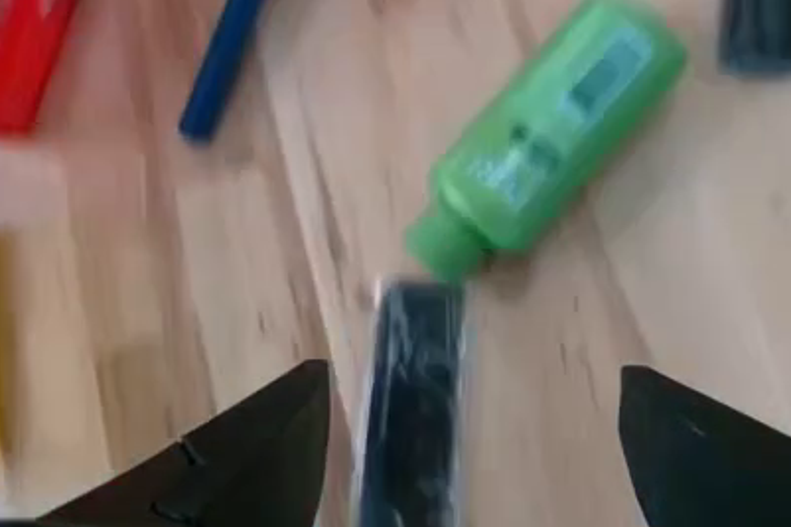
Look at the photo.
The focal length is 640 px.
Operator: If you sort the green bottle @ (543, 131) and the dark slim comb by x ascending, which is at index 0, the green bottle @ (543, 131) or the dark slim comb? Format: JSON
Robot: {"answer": "the dark slim comb"}
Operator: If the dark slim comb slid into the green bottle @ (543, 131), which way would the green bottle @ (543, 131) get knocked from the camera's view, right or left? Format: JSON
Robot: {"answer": "right"}
